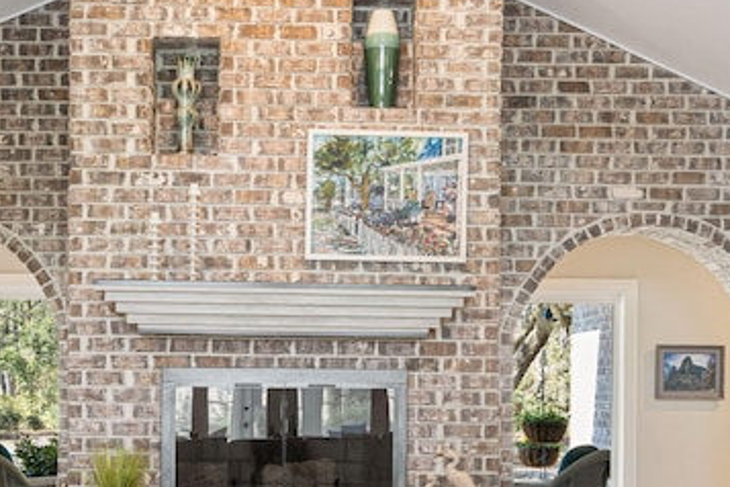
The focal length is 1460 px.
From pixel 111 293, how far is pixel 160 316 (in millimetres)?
245

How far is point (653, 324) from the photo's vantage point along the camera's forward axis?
32.6ft

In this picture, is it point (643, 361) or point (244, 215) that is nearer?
point (244, 215)

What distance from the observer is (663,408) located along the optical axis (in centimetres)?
987

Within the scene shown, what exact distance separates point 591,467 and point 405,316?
12.5 ft

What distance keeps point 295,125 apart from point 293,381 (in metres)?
1.19

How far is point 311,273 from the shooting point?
670 centimetres

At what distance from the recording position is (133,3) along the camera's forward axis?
265 inches

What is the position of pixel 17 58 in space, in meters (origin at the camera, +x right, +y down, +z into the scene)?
(-1.88, -1.00, 7.80)

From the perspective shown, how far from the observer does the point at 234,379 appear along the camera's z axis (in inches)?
265

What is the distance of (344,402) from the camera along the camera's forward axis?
22.3 feet

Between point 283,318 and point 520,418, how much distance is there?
15.6 feet

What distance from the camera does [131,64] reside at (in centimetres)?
670

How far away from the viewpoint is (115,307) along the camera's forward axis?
6.64 meters

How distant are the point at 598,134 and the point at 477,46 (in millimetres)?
1307

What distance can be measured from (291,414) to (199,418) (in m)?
0.43

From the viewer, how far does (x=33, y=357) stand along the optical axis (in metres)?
10.2

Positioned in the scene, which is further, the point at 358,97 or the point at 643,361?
the point at 643,361

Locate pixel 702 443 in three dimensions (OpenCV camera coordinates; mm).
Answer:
(2253, 1335, 9862)

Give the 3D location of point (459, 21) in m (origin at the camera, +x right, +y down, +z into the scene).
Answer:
(0.44, -1.04, 6.85)
